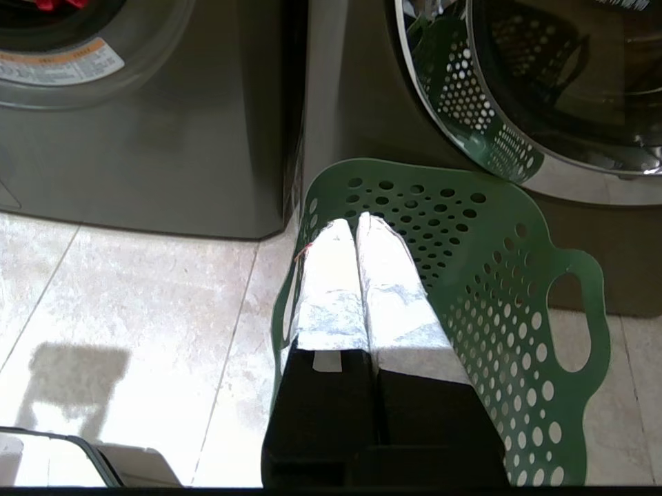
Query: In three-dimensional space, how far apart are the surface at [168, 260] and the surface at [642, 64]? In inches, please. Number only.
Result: 28.0
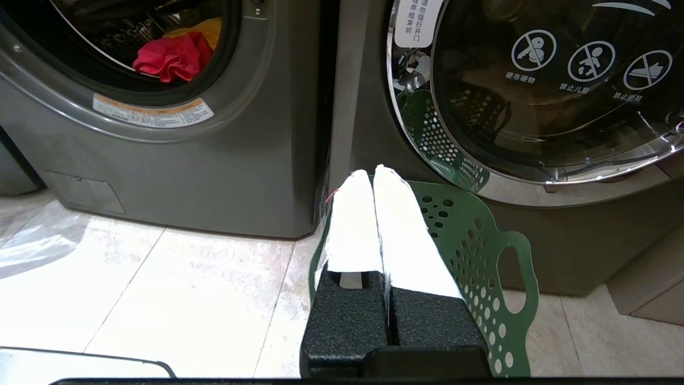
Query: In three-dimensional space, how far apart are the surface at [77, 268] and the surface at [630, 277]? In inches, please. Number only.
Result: 49.8
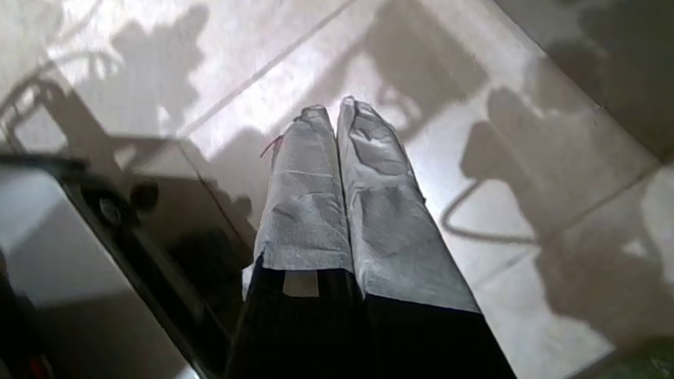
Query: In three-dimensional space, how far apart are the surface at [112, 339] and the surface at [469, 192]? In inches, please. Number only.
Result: 14.9
